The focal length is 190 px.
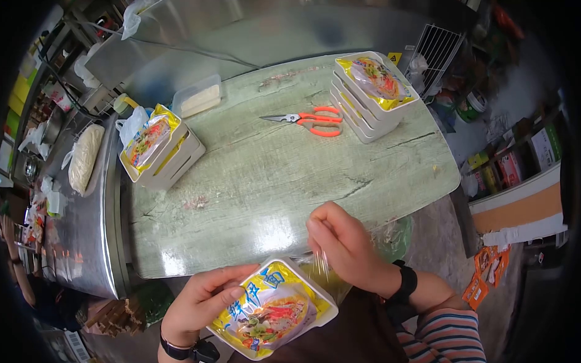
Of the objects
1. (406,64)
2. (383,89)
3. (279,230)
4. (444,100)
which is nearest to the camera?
(383,89)

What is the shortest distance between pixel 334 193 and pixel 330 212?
0.194m

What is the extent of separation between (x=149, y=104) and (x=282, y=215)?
1.836 feet

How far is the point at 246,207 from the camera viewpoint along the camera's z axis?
15.94 inches

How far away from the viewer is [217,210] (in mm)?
407

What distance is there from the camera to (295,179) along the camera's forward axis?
415mm

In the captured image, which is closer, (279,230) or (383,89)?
(383,89)

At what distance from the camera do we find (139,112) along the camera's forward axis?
0.361 m

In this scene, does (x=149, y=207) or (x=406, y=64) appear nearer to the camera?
(x=149, y=207)

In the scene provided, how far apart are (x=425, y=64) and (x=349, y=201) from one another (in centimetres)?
82.1

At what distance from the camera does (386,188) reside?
396 millimetres

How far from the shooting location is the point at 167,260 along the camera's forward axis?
0.375 m

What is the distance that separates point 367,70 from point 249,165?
1.098 ft

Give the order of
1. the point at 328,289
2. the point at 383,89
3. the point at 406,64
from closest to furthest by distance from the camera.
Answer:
the point at 328,289
the point at 383,89
the point at 406,64

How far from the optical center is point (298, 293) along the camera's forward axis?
0.198 m

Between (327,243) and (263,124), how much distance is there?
35.0 centimetres

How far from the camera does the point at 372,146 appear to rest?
42.6 cm

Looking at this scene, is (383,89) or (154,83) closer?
(383,89)

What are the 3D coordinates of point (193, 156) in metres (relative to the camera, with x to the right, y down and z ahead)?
(-0.242, -0.063, 0.430)

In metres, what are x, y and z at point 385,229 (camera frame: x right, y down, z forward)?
(0.391, 0.195, 0.694)

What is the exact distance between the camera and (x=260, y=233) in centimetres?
38.5

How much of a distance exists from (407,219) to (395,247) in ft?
0.406

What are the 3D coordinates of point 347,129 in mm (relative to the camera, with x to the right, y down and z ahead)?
(140, -127, 442)
